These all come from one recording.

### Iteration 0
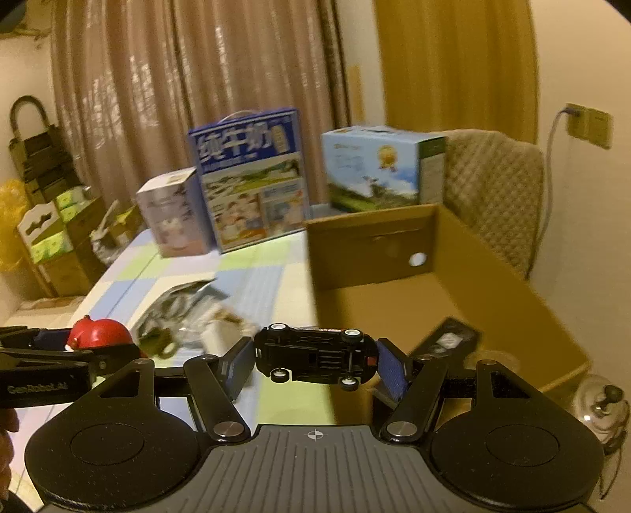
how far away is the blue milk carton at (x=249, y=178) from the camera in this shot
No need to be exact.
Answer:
Somewhere near 58 centimetres.
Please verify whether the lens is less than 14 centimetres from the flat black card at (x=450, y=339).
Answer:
no

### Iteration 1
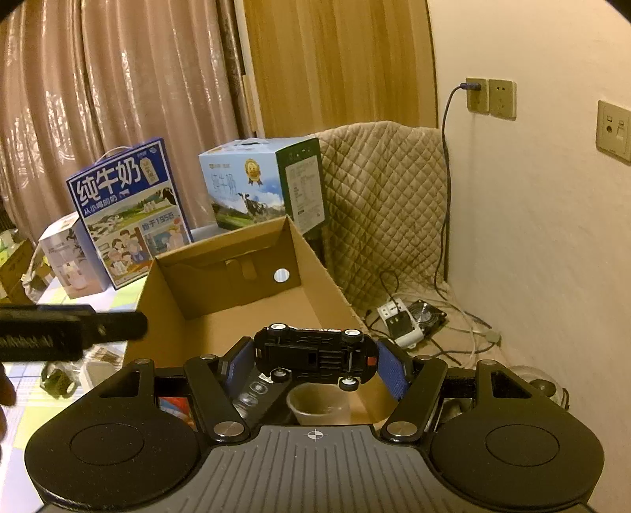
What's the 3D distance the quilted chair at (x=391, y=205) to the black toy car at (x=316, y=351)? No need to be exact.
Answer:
Somewhere around 72 centimetres.
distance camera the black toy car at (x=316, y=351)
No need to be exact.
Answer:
Somewhere near 14 centimetres.
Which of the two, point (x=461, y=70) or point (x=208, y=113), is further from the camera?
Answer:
The farther one is point (x=208, y=113).

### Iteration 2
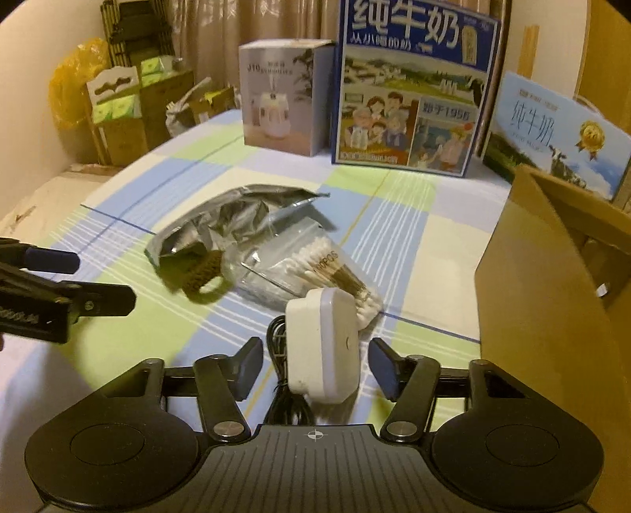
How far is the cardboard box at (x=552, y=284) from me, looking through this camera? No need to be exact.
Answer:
Approximately 12 centimetres.

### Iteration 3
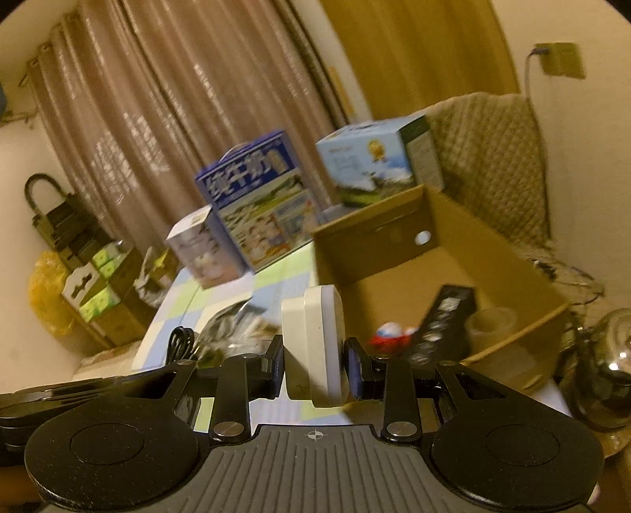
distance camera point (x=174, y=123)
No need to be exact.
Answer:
That's 139 centimetres.
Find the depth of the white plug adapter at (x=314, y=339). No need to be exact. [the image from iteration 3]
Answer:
It's roughly 13 centimetres from the lens.
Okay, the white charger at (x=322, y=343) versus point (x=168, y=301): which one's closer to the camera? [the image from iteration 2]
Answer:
It looks like the white charger at (x=322, y=343) is nearer.

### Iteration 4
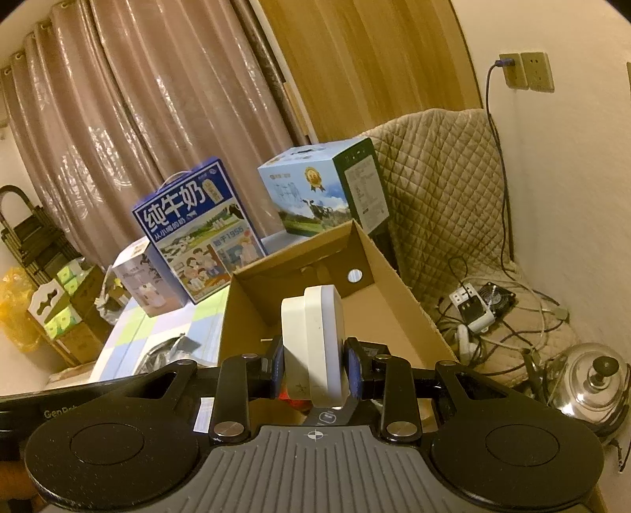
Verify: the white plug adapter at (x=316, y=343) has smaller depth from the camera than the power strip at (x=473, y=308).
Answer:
yes
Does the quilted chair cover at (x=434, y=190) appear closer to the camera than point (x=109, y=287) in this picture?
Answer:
yes
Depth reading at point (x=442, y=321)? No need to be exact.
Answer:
The depth is 76 centimetres.

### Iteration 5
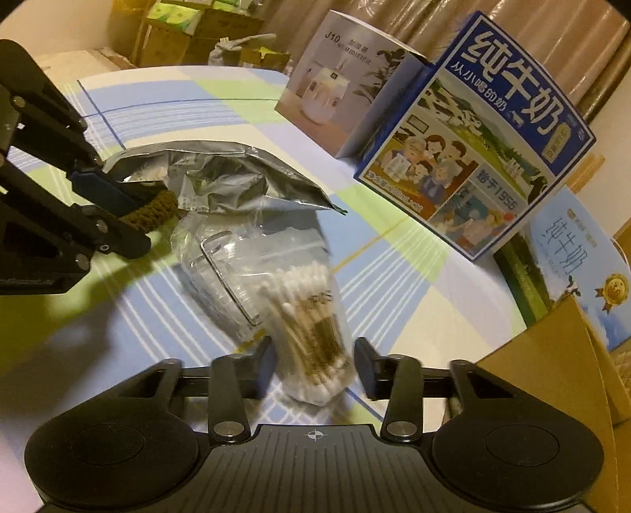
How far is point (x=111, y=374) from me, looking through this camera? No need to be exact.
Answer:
Its depth is about 11 centimetres.
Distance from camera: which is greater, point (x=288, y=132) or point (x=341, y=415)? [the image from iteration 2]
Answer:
It would be point (x=288, y=132).
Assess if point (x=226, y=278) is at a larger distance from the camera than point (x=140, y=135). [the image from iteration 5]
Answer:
no
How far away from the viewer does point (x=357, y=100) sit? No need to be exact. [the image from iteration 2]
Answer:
I'd say 36 centimetres.
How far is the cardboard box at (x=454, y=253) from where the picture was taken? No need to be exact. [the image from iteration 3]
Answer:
The depth is 46 centimetres.
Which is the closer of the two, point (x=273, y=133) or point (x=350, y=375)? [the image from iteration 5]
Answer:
I'd say point (x=350, y=375).
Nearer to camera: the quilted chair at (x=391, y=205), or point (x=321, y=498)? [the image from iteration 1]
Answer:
The nearer one is point (x=321, y=498).
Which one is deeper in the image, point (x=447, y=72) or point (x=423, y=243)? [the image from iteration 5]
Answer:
Point (x=423, y=243).
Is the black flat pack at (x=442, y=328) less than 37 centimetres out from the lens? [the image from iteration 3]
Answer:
yes
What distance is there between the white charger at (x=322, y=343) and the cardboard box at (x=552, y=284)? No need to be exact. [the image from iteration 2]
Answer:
13 centimetres or so.
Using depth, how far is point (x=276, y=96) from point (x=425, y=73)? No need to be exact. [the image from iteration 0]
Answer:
Somewhere around 98 centimetres.
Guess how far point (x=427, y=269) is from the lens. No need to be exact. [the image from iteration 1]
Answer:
It's 90 centimetres away.
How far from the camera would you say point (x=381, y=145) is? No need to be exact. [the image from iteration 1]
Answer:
Its depth is about 71 centimetres.
